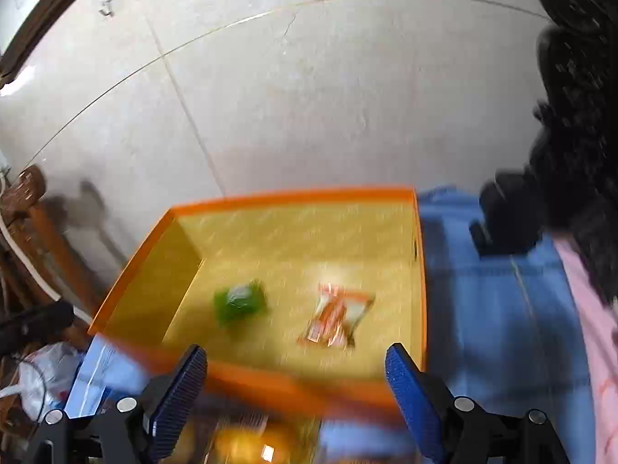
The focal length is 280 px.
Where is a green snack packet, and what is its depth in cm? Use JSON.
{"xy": [236, 303], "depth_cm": 35.3}
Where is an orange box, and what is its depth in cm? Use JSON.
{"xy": [355, 239], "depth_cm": 34.7}
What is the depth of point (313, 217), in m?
0.339
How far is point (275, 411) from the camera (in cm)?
25.4
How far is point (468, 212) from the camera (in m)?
0.361
